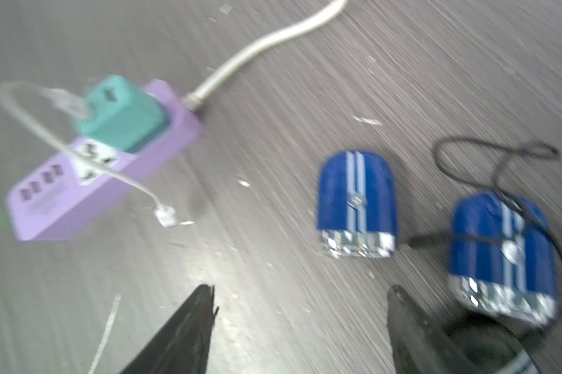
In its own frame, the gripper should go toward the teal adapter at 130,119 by 12 centimetres to the left and 3 centimetres up.
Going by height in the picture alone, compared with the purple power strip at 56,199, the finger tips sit lower.
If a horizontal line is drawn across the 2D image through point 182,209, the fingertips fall below it.
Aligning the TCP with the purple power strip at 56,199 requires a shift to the left.
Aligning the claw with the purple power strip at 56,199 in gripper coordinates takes 20 centimetres to the left and 4 centimetres down.
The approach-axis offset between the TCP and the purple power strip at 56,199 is 10 centimetres.
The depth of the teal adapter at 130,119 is 18 centimetres.
